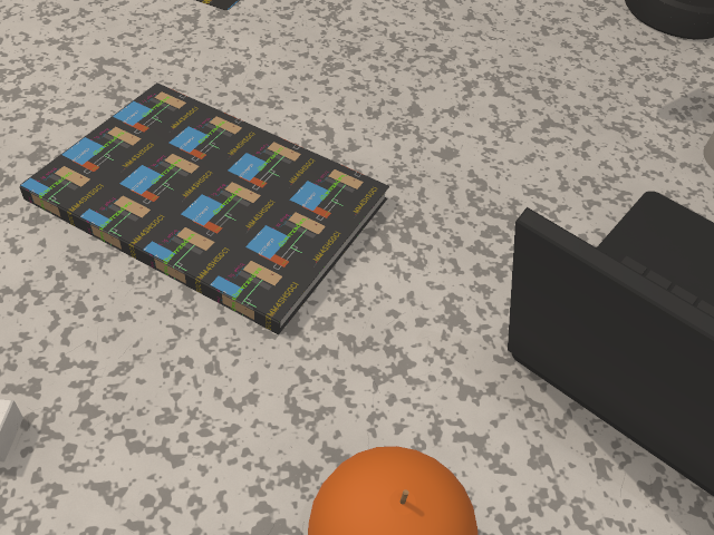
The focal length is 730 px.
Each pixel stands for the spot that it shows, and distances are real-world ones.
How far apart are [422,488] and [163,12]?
21.49 inches

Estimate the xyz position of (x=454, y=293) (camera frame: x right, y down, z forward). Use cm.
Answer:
(6.7, 1.8, 49.9)

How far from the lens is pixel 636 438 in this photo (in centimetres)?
42.9

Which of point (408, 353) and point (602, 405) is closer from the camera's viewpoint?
point (602, 405)

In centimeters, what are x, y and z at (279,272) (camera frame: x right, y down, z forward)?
(-5.1, 0.3, 48.0)

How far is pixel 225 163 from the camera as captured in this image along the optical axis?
0.54 metres

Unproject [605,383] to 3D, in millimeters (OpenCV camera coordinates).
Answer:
(131, 62, 385)

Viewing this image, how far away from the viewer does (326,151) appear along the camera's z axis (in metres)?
0.58

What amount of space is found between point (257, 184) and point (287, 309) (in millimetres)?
116

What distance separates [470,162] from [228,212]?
204mm

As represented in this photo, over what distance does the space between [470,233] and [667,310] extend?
27.3 cm

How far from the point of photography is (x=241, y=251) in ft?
1.60

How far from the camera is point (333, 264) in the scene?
0.51 meters

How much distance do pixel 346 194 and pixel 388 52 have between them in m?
0.21

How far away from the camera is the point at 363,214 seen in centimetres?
52.1

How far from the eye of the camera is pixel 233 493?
39.4cm

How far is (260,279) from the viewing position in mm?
475

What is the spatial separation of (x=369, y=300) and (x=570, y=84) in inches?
12.83

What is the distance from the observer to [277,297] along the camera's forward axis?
46.6cm
